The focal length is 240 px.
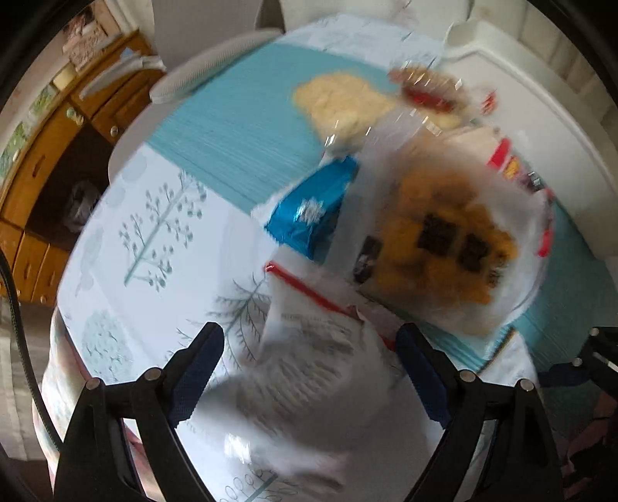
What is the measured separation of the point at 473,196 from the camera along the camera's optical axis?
8.6cm

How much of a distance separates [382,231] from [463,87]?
0.157 metres

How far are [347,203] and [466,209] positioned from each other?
5.8cm

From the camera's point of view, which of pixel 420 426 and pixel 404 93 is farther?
pixel 404 93

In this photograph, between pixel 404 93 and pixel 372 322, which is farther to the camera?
pixel 404 93

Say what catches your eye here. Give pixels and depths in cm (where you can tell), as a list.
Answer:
- white bin [541, 115]
- orange noodle pack [443, 239]: 8.8 cm
- blue packet [309, 220]: 12.6 cm
- wooden desk [50, 154]
- red strip [309, 292]: 10.9 cm

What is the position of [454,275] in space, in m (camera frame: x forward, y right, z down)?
(0.089, 0.063, 0.006)

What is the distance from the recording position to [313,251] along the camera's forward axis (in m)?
0.128

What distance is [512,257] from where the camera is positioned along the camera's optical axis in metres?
0.082

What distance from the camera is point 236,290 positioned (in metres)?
0.140

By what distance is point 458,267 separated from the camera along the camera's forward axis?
0.287 feet

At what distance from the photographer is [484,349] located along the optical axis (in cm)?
11.8

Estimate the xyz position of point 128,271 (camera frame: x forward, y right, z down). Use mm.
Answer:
(150, -143, 7)

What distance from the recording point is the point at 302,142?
0.165 meters

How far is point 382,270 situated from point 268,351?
2.55 inches

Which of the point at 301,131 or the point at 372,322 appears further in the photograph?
the point at 301,131

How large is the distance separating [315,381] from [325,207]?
0.087 metres

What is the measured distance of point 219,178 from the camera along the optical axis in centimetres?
16.2
